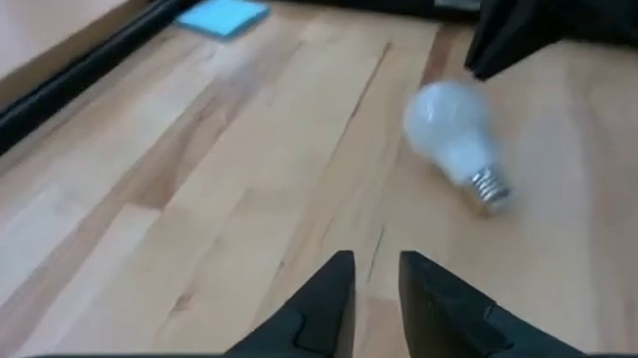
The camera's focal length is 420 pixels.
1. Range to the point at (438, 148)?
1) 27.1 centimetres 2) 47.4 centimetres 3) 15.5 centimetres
1
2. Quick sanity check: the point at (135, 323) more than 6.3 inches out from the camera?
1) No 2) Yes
2
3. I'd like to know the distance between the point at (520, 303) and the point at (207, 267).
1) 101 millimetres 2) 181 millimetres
2
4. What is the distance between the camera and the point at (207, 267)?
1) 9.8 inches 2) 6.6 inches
1
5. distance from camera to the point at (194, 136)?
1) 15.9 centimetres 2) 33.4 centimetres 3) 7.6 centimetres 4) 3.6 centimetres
2
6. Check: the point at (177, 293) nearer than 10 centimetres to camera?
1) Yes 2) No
2
